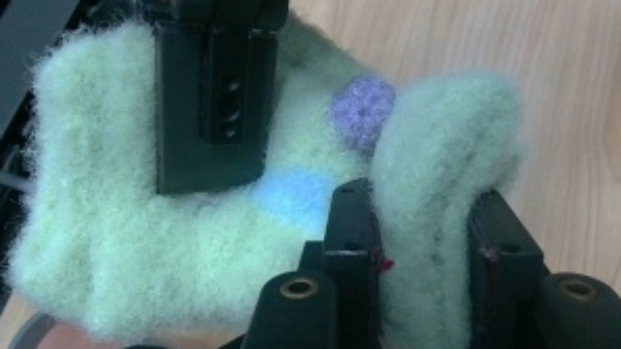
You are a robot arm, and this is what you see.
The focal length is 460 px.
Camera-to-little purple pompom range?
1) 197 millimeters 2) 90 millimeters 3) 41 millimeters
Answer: 2)
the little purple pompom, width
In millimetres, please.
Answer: 11 millimeters.
